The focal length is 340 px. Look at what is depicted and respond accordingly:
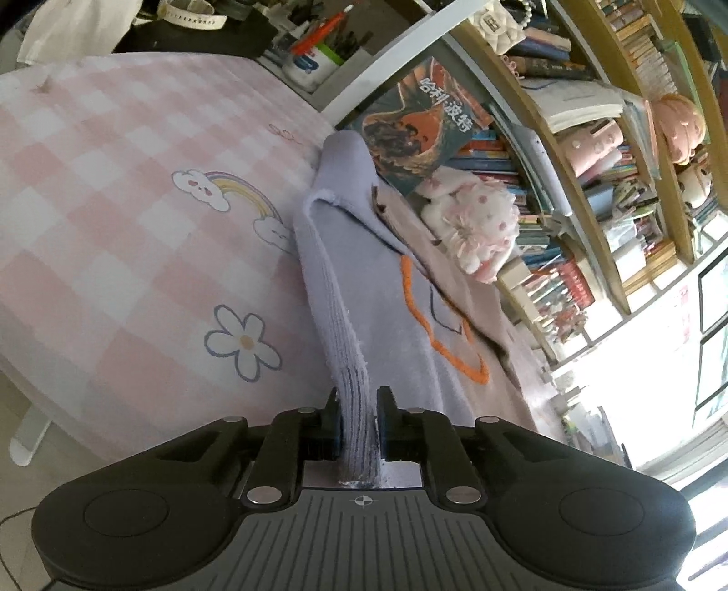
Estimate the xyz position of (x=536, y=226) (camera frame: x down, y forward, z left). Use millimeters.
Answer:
(-221, 762, -432)

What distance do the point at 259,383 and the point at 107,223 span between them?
0.335 feet

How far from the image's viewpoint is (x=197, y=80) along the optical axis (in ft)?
0.836

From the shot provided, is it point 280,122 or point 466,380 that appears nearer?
point 466,380

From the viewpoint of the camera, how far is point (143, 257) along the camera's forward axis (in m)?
0.125

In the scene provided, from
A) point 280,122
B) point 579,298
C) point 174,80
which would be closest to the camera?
point 174,80

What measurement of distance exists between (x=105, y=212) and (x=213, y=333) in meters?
0.079

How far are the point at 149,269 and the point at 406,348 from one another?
18.2cm

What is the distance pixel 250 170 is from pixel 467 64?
2.034ft

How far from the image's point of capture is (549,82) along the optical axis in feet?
1.688

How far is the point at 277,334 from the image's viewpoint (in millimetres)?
169

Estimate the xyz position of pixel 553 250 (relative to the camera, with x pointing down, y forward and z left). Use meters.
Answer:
(-0.170, 0.806, -0.509)

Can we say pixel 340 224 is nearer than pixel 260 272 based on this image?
No

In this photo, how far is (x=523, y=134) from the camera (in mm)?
553

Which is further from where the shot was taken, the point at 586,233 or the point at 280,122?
the point at 586,233

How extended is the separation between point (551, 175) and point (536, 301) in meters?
0.379

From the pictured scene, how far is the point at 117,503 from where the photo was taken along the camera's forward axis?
0.047 metres

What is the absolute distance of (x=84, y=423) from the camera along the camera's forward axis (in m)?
0.074

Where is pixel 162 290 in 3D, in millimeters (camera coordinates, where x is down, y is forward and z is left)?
(-10, 126, 86)

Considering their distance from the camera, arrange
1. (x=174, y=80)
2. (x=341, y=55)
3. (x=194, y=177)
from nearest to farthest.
(x=194, y=177), (x=174, y=80), (x=341, y=55)

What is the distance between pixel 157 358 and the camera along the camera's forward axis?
4.30 inches

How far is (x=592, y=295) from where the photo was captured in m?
0.863

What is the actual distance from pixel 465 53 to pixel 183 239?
72.0 centimetres
